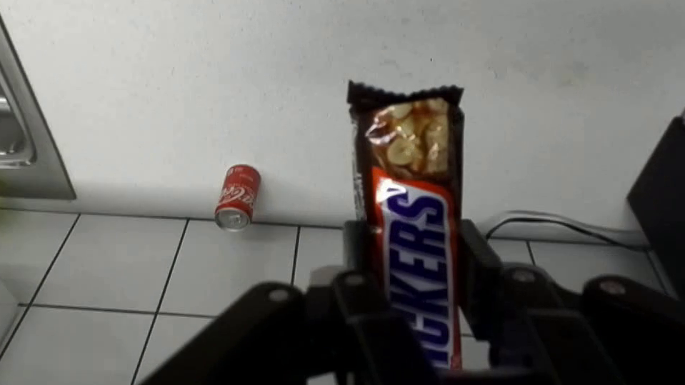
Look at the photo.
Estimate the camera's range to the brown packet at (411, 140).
6.5 inches
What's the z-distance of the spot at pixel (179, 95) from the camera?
29.8 inches
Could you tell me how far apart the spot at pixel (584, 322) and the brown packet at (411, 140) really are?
3.1 inches
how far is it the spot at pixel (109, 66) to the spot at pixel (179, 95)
4.1 inches
